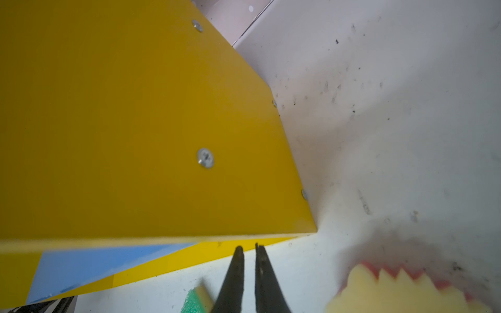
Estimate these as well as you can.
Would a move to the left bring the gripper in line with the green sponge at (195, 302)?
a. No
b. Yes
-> b
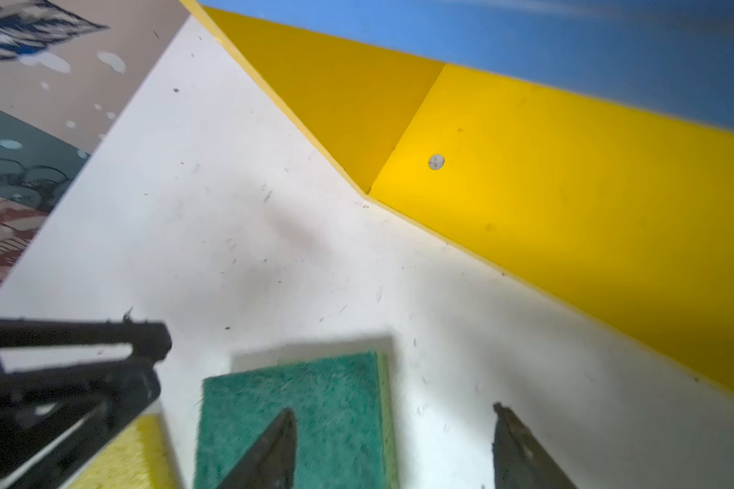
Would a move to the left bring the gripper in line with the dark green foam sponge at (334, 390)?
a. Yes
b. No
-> a
